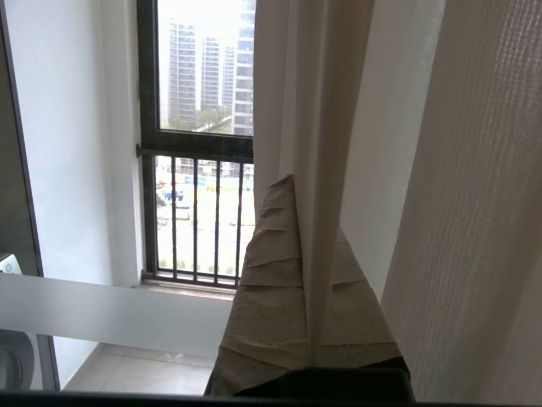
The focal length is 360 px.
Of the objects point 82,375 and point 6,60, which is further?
point 82,375

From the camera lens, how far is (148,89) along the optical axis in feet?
6.151

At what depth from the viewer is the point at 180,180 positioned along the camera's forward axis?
6.523 ft

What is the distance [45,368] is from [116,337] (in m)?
1.382

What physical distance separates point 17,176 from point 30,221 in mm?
169

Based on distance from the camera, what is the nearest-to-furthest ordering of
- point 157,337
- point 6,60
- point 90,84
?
point 157,337 → point 6,60 → point 90,84

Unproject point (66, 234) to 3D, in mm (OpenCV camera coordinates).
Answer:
(-869, 135, 1543)

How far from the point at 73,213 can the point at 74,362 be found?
2.286ft

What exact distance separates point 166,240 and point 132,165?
1.591ft

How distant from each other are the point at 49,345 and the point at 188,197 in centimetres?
93.3

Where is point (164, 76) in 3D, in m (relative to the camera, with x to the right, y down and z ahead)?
(-0.545, -0.647, 1.871)

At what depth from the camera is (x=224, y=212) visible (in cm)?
201.3

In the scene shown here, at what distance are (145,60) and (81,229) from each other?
881mm

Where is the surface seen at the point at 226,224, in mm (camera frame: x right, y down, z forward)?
(-248, 122, 2034)

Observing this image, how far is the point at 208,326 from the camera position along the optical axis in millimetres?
360

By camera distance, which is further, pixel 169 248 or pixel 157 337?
pixel 169 248

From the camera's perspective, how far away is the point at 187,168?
196.7 centimetres

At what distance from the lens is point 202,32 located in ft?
5.846

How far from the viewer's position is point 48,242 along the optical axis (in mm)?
1429

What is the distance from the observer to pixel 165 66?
1859 millimetres

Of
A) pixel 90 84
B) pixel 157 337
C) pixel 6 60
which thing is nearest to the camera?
pixel 157 337

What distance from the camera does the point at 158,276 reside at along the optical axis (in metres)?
2.133

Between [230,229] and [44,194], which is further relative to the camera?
[230,229]
